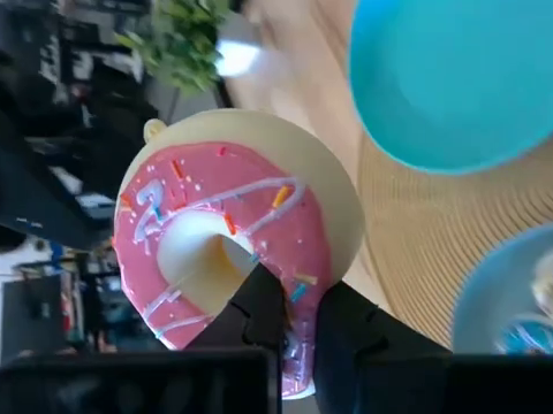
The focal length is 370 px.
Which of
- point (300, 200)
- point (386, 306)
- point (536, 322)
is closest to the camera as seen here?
point (300, 200)

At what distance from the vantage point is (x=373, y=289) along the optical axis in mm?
372

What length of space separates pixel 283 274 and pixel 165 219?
3.5cm

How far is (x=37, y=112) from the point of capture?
19.1cm

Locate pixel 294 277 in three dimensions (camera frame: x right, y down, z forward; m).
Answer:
(0.004, 0.016, 0.084)

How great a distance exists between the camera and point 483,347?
0.886 ft

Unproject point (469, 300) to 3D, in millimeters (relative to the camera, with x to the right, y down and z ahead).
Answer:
(138, 67, 270)

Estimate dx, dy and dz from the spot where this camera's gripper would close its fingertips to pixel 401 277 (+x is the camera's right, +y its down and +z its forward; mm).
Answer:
(107, 44, 230)

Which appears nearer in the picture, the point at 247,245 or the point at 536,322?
the point at 247,245

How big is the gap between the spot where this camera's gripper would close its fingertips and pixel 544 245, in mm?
198

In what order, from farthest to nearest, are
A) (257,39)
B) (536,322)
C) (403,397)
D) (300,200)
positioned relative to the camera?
(257,39) > (536,322) > (300,200) > (403,397)

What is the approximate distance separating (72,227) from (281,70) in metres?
0.397

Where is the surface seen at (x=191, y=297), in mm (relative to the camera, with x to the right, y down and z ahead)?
(-24, 26, 105)

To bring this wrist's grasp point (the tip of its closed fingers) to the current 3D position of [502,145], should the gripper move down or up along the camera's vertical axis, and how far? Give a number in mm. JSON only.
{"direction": "up", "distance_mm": 59}

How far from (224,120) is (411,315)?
299 mm

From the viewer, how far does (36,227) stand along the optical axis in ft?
0.484

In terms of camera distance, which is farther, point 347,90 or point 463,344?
point 347,90

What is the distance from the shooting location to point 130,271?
0.104 m

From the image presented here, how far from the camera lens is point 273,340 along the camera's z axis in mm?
62

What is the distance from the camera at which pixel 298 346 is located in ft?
0.288

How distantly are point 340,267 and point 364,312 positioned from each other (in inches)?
0.60

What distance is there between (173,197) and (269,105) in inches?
17.69

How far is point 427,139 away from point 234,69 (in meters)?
0.372

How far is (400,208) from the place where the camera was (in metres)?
0.336

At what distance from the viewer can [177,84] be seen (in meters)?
0.547

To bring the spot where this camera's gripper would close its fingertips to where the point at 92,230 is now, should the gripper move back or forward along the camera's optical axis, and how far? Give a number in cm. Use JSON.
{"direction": "forward", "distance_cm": 3.5}

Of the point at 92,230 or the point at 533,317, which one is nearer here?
the point at 92,230
